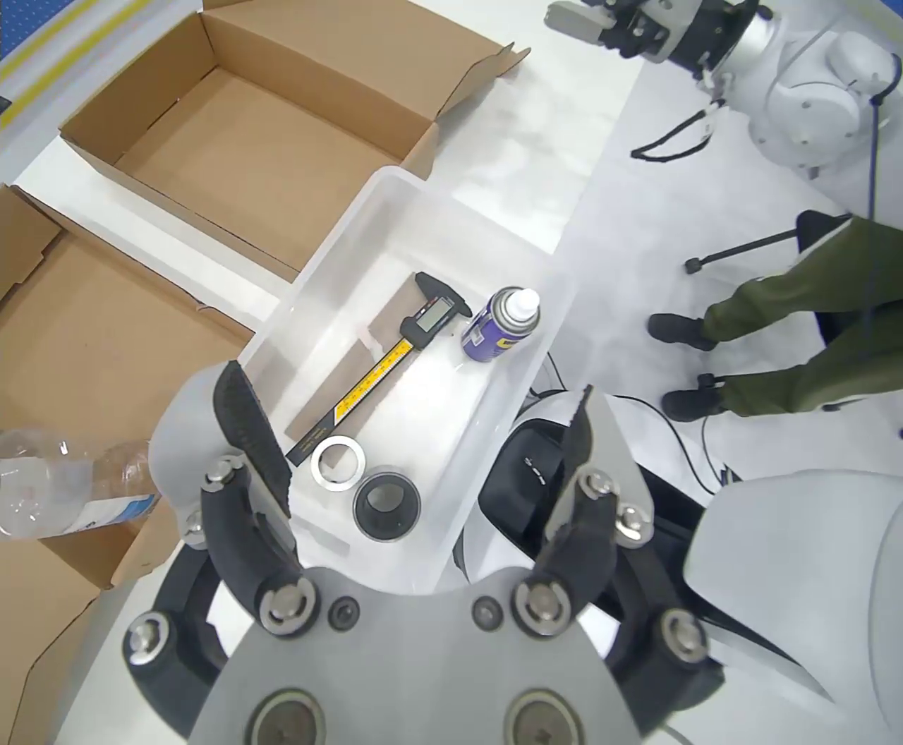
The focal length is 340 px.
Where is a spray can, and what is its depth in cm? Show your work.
Location: (498, 329)
Endpoints: (484, 307), (519, 342)
Size in pixels = sqrt((519 - 484)^2 + (342 - 307)^2) = 49 px
True size ≈ 4.0 cm
Depth = focal length * true size / size in pixels = 340 * 4.0 / 49 = 27.8 cm
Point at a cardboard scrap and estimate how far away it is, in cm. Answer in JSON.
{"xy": [386, 322], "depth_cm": 35.6}
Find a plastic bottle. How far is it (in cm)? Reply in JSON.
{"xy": [65, 486], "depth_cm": 18.4}
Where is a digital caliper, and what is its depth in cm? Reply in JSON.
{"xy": [394, 359], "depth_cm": 33.9}
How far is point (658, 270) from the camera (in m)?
1.295
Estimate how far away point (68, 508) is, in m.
0.182
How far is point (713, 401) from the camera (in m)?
1.082
